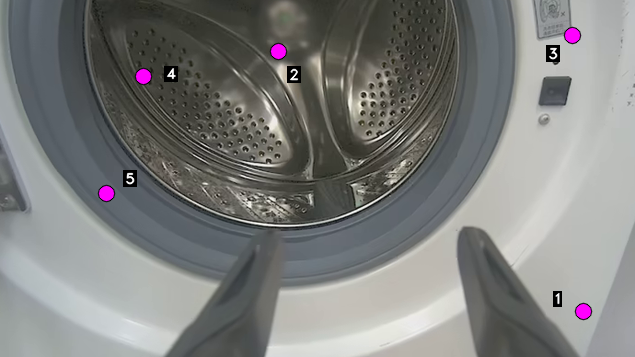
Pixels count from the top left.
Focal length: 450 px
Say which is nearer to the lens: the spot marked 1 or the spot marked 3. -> The spot marked 3 sits closer.
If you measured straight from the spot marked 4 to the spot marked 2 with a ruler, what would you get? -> It comes to 8.2 inches.
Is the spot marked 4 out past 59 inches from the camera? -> no
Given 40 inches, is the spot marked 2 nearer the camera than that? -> yes
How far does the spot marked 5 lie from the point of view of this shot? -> Estimated at 13.9 inches.
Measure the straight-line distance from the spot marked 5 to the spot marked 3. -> Around 14.4 inches.
